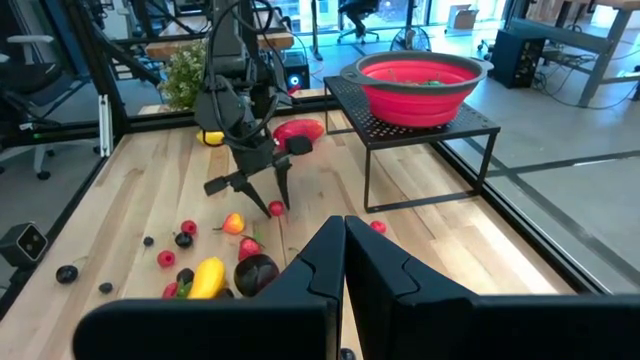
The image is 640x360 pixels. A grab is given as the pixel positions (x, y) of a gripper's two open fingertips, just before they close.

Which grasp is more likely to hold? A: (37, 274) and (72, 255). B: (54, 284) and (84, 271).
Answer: B

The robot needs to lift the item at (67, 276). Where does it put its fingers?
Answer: [[51, 288], [86, 267]]

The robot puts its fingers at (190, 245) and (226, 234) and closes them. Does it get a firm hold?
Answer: No

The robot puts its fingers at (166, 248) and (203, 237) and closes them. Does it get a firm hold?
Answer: Yes

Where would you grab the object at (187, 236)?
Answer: [[170, 248], [199, 237]]

